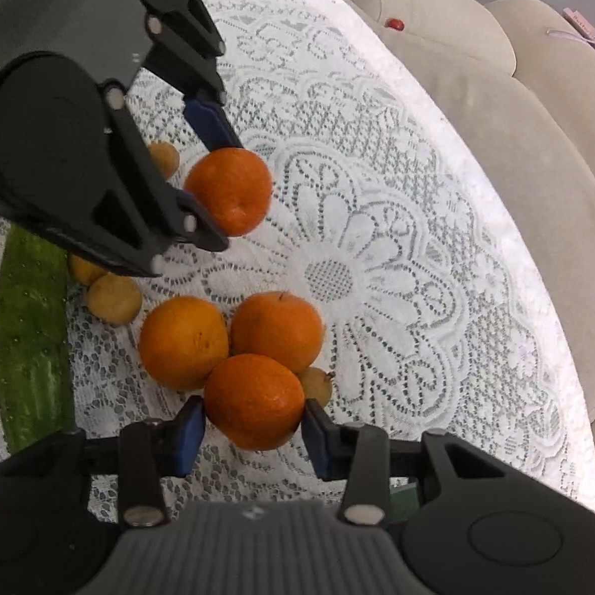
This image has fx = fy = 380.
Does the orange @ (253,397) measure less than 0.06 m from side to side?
Yes.
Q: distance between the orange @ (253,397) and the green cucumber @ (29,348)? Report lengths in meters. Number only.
0.10
